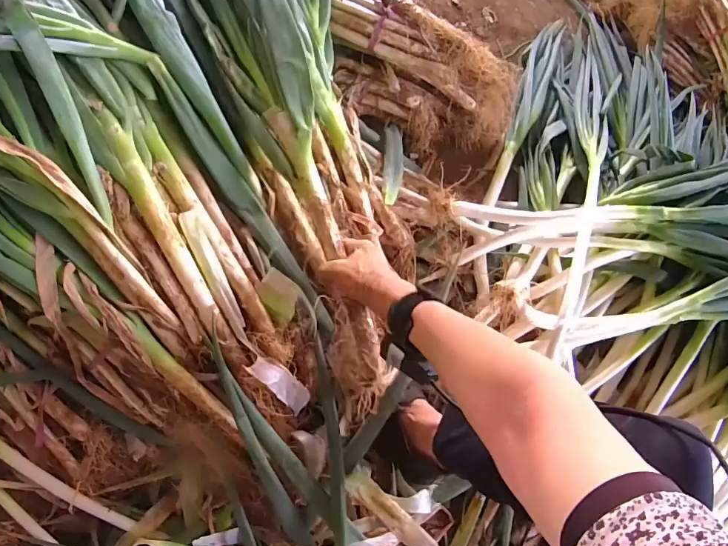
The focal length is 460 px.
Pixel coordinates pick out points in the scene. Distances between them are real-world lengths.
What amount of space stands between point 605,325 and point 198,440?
65.7 cm

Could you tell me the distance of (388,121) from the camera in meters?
0.849

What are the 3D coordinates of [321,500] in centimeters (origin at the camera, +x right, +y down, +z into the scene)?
(-4.8, 29.6, 54.4)

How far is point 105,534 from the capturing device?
0.530 meters

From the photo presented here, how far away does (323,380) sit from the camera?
22.80 inches

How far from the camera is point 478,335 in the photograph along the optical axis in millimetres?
364

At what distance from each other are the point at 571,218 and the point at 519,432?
0.470 m

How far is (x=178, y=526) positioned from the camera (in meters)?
0.552

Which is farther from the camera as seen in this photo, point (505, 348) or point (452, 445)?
point (452, 445)

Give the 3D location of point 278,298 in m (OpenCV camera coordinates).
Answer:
(-0.109, 0.032, 0.573)

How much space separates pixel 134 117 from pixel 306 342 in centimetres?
37.2

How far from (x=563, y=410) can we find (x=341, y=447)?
357mm

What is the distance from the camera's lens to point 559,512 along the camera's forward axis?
0.223 meters

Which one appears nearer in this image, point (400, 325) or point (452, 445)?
point (400, 325)

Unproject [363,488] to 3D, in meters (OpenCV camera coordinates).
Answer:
(0.008, 0.301, 0.592)

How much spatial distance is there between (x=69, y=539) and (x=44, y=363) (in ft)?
0.998

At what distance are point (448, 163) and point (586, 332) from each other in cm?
41.3

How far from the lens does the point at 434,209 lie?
716 millimetres

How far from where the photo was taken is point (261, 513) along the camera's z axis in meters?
0.556

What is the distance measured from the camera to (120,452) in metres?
0.531
